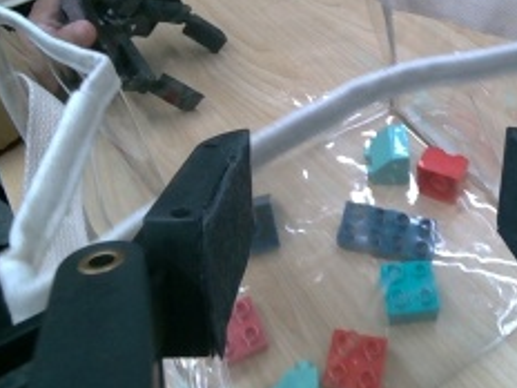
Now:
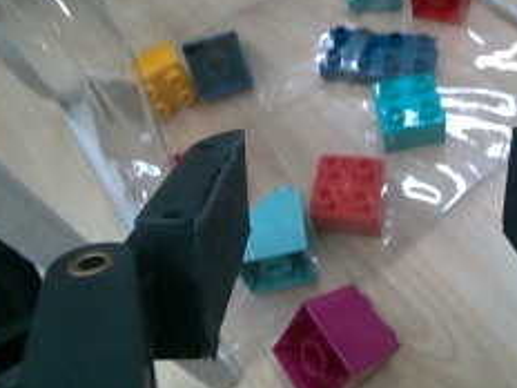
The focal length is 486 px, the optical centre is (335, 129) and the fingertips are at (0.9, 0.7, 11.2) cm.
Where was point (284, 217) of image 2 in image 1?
out of view
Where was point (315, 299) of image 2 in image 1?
out of view
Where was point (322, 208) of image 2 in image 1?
[333, 383]
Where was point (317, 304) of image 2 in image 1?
out of view
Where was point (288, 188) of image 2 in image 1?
[308, 365]
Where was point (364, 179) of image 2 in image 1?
[369, 359]
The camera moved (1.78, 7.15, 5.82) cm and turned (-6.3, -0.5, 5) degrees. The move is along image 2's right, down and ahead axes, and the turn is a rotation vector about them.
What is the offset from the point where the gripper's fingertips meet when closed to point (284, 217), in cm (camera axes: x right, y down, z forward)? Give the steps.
In image 1: out of view, so can't triangulate
Depth by eye ≈ 20.0 cm
Right of the camera = (x − centre x) × depth ÷ focal length = (284 − 335) × 20.0 ÷ 486 = -2.1 cm
Down from the camera = (y − centre y) × depth ÷ focal length = (217 − 129) × 20.0 ÷ 486 = 3.6 cm
From the fingertips = (right, down, depth) − fingertips = (-2.1, 3.6, 20.0) − (0.9, 0.7, 11.2) = (-3.0, 2.9, 8.8) cm
Between the fingers? no
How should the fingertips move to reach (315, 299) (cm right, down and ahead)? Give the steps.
In image 1: out of view, so can't triangulate
Depth by eye ≈ 18.3 cm
Right of the camera = (x − centre x) × depth ÷ focal length = (315 − 335) × 18.3 ÷ 486 = -0.8 cm
Down from the camera = (y − centre y) × depth ÷ focal length = (299 − 129) × 18.3 ÷ 486 = 6.4 cm
From the fingertips = (right, down, depth) − fingertips = (-0.8, 6.4, 18.3) − (0.9, 0.7, 11.2) = (-1.7, 5.7, 7.1) cm
Between the fingers? no
